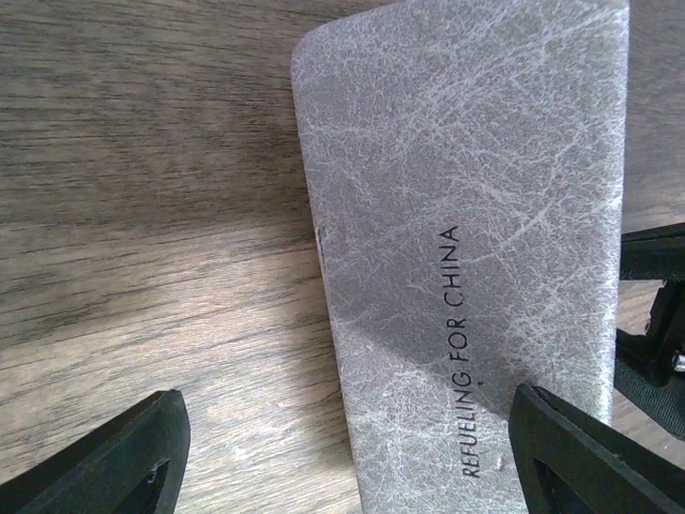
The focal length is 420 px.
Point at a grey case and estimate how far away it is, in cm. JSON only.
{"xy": [460, 122], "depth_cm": 8.8}
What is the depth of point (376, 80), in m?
0.094
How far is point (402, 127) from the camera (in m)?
0.095
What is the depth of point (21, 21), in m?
0.095
